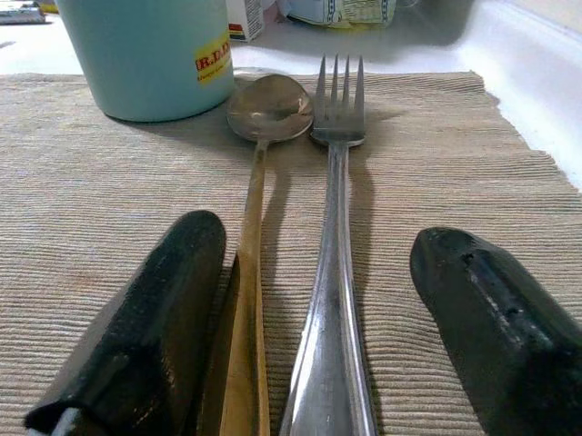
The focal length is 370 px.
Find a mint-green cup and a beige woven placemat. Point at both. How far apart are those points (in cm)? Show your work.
Mint-green cup: at (145, 54), depth ~ 14.0 cm
Beige woven placemat: at (109, 199), depth ~ 12.3 cm
Offset across the image ~ 5.7 cm
Depth offset = 14.0 - 12.3 = 1.7 cm
Straight-line distance = sqrt(offset across the image**2 + depth offset**2) = sqrt(5.7**2 + 1.7**2) = 5.9 cm
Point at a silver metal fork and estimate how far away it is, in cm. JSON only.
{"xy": [335, 272], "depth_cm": 9.6}
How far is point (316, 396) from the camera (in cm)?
7.5
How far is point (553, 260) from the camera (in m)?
0.097
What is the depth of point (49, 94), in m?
0.193
